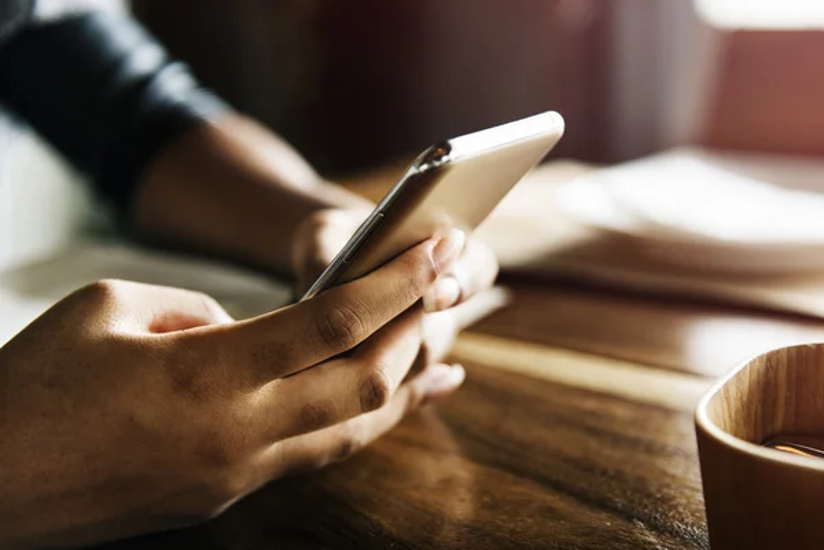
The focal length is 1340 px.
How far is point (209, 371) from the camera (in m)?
0.454
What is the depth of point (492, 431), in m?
0.557
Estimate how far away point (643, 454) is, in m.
0.526
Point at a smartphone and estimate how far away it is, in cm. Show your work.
Location: (445, 194)
Edges: (302, 299), (558, 114)
Span in the image = √((558 − 302)² + (299 − 114)²) = 316 px
Actual span ≈ 10.5 cm
Depth = focal length × actual span ÷ span in the image = 1340 × 10.5 ÷ 316 = 44.5 cm
